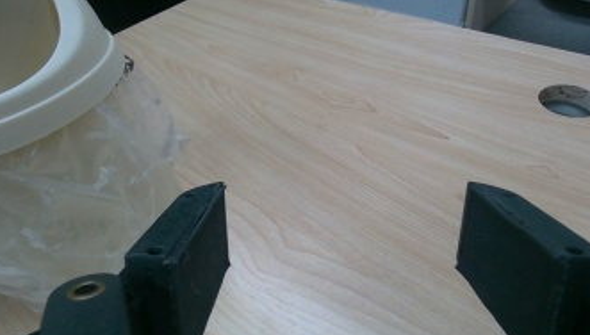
> How far is pixel (x=544, y=11) from where the picture was taken?
1: 80.6 centimeters
2: 671.9 centimeters
3: 331.3 centimeters
4: 163.4 centimeters
4
> Camera distance of pixel (x=369, y=189)?
1: 57.0 centimeters
2: 29.1 centimeters
2
> Can you tell how far pixel (x=439, y=129) is from the camera?
1: 32.6 centimeters
2: 22.3 centimeters
1
> Q: distance between pixel (x=343, y=323) and pixel (x=369, y=189)?
1: 10.6 centimeters
2: 15.0 centimeters
1
> Could you work out the distance between pixel (x=16, y=257) and pixel (x=439, y=129)?
1: 70.2 centimeters
2: 30.5 centimeters
3: 46.2 centimeters
4: 106.4 centimeters
2
> Depth of pixel (x=16, y=257) from the viewer?
1: 10.0 centimeters
2: 20.6 centimeters
2
> Need depth of pixel (x=558, y=114) from the camera.
1: 31.7 centimeters
2: 82.7 centimeters
3: 133.5 centimeters
4: 51.2 centimeters
1
